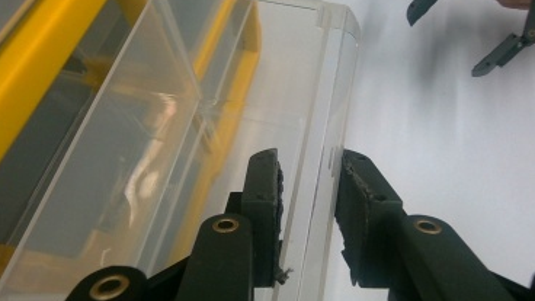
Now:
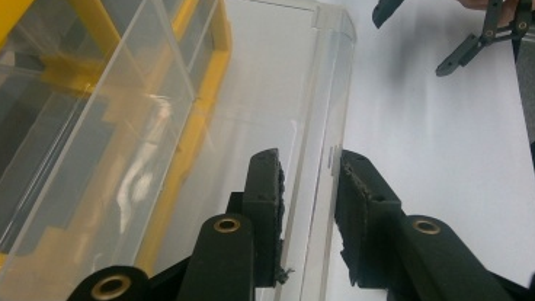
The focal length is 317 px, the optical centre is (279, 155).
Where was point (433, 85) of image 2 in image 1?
[465, 86]
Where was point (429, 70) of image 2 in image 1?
[460, 71]
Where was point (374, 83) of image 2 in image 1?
[403, 83]
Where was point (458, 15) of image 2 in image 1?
[494, 14]
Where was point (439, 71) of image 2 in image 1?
[476, 72]
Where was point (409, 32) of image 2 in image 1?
[440, 31]
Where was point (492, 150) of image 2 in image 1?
[525, 154]
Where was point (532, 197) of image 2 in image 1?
out of view
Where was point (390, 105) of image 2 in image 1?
[419, 106]
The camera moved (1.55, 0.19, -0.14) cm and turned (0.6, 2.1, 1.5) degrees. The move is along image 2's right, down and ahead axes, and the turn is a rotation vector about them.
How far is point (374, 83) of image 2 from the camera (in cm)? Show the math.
Same point in image 1: (403, 83)
Lens distortion: small
Corrected for the turn = (403, 83) rotated by (-0.6, -2.1, -1.5) degrees = (388, 84)
Parallax in x = 388 - 374 = 14 px
Pixels from centre = 388 - 279 = 109 px
Depth = (focal length * move right - pixels from centre * move ahead) / parallax = (317 * 1.55 - 109 * (-0.14)) / 14 = (491.35 - (-15.26)) / 14 = 506.61 / 14 = 36.2 cm
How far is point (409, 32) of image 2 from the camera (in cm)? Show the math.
Same point in image 1: (440, 31)
Lens distortion: small
Corrected for the turn = (440, 31) rotated by (-0.6, -2.1, -1.5) degrees = (422, 33)
Parallax in x = 422 - 409 = 13 px
Pixels from centre = 422 - 279 = 143 px
Depth = (focal length * move right - pixels from centre * move ahead) / parallax = (317 * 1.55 - 143 * (-0.14)) / 13 = (491.35 - (-20.02)) / 13 = 511.37 / 13 = 39.3 cm
